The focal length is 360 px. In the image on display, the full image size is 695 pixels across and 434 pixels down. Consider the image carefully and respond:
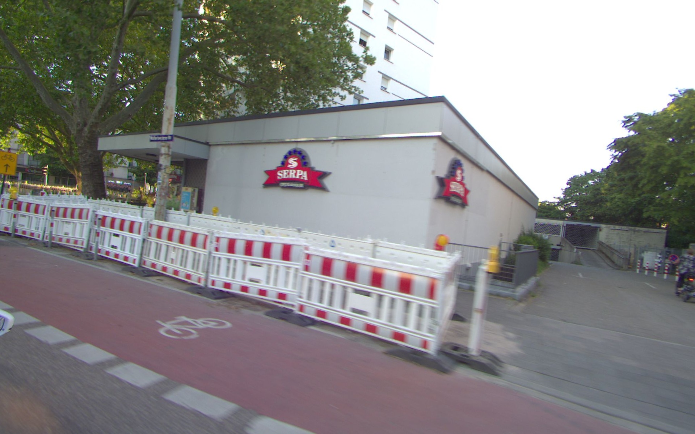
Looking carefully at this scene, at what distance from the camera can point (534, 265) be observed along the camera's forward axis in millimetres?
11411

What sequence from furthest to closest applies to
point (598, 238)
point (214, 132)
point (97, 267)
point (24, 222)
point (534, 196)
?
point (598, 238), point (534, 196), point (214, 132), point (24, 222), point (97, 267)

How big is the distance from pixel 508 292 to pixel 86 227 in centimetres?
1084

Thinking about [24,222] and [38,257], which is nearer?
[38,257]

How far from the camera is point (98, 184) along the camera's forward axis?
644 inches

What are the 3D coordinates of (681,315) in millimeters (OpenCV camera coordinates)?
(8829, 2257, 9479)

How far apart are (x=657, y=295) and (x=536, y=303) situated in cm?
914

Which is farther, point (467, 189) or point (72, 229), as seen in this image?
point (467, 189)

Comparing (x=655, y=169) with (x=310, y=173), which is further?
(x=655, y=169)

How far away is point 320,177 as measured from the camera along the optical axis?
10.5m

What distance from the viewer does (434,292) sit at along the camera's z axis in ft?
14.0

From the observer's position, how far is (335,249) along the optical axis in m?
7.89

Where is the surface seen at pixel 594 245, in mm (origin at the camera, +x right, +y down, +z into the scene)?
(26207, 1876, 38185)

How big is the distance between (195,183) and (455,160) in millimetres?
9940

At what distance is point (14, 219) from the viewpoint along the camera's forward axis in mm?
9761

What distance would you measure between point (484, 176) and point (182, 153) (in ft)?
35.6

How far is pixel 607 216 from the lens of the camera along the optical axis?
48.7 m

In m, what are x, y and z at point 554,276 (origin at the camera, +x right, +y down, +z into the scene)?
(9.59, 2.26, 16.70)

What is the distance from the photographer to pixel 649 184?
20.0 meters

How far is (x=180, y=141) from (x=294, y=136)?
4.54 m

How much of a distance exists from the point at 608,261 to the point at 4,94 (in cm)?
4444

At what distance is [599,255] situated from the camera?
34.1m

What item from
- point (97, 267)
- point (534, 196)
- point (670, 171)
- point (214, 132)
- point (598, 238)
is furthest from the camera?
point (598, 238)
